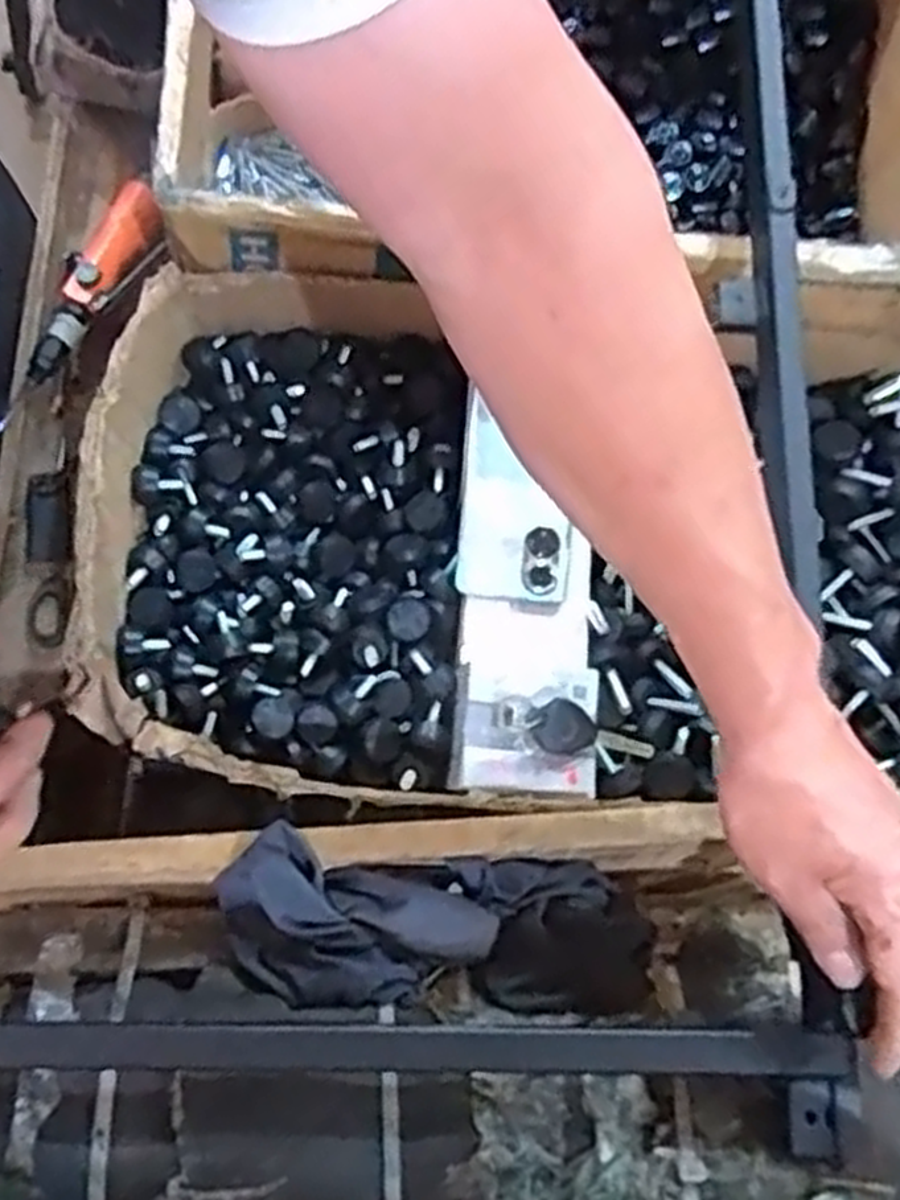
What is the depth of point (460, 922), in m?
0.528
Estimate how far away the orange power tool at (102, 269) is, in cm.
81.6
